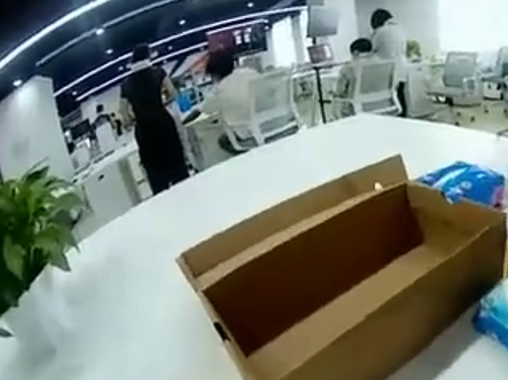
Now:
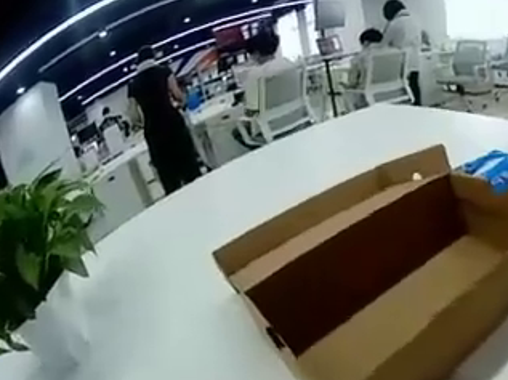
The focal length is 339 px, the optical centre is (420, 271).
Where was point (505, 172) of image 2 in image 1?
[465, 183]
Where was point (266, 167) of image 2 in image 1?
[246, 173]
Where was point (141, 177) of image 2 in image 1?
[131, 176]
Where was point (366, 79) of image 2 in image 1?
[354, 88]
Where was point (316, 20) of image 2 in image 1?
[309, 27]
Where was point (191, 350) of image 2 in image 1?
[160, 344]
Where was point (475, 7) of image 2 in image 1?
[469, 18]
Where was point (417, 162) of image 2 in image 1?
[378, 172]
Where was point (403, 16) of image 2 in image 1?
[389, 26]
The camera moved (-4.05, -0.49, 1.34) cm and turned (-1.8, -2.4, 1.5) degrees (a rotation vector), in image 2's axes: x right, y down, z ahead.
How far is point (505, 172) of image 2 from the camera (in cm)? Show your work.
In image 1: (465, 183)
Lens distortion: too large to triangulate
Depth ≈ 47.5 cm
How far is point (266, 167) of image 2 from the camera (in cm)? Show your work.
In image 1: (246, 173)
Lens distortion: too large to triangulate
Depth ≈ 80.9 cm
